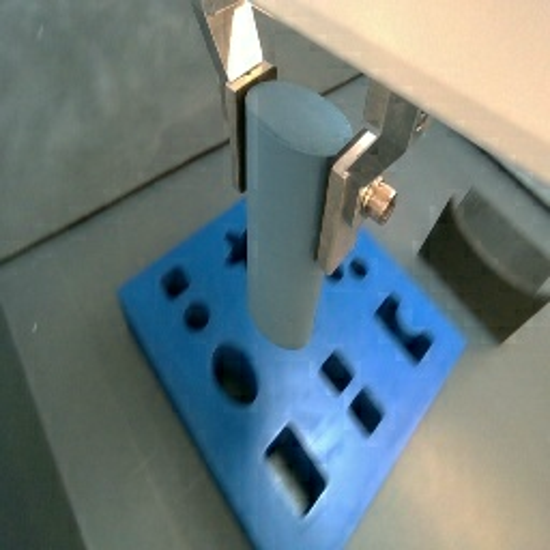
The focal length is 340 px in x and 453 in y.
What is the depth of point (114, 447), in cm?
27.9
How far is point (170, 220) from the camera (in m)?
0.39
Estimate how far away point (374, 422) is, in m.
0.28
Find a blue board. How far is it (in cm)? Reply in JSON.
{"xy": [299, 443], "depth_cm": 25.7}
